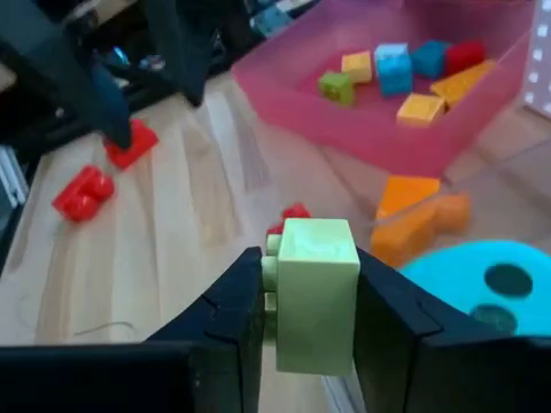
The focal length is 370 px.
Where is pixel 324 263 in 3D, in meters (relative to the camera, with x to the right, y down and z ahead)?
(0.011, 0.013, 0.087)

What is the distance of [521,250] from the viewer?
16.6 cm

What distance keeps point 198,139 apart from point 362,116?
0.772ft

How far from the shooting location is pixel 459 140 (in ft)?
1.006

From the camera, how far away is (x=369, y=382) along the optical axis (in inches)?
3.23

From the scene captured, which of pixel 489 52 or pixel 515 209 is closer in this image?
pixel 515 209

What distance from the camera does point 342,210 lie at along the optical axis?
12.66 inches

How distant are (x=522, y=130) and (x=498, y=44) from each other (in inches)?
4.12

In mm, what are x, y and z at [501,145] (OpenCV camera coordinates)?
(191, -52, 315)

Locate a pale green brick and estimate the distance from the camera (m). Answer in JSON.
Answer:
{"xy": [315, 291], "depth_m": 0.089}

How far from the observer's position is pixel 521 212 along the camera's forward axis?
26.9 centimetres

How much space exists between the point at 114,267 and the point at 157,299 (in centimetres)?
7.3

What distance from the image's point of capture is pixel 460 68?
37.1 cm

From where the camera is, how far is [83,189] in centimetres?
42.6

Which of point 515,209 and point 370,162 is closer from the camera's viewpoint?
point 515,209

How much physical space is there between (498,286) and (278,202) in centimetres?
21.7

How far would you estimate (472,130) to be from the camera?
313 mm

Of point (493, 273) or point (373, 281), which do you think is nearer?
point (373, 281)
